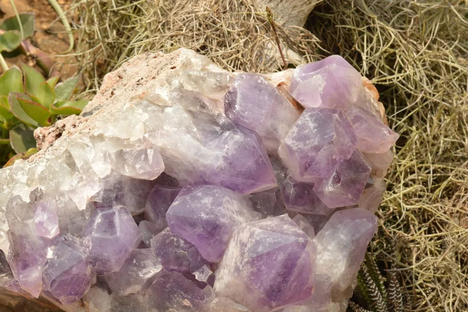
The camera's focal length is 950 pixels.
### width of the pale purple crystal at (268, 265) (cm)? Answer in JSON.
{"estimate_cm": 4.6}

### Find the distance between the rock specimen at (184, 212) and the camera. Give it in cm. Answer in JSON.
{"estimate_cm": 40.8}

